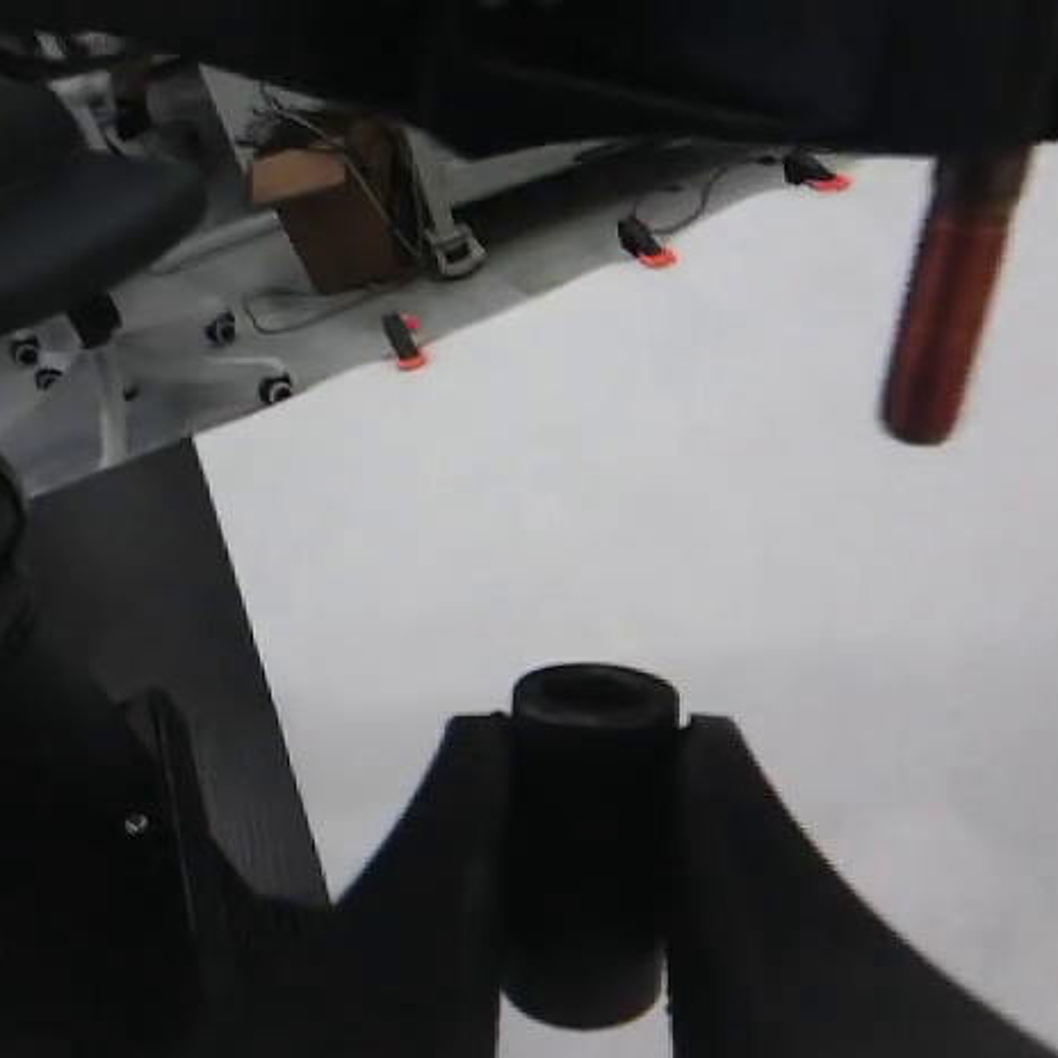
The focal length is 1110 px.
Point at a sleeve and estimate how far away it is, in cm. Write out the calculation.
Pixel: (591, 858)
Endpoints: (584, 1030), (598, 665)
Apparent size = sqrt((598 - 584)^2 + (1030 - 665)^2) = 365 px
Physical size ≈ 3.4 cm
Depth = focal length * physical size / apparent size = 1110 * 3.4 / 365 = 10.3 cm
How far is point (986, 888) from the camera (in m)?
0.328
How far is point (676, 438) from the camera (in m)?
0.531
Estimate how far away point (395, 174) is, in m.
2.177
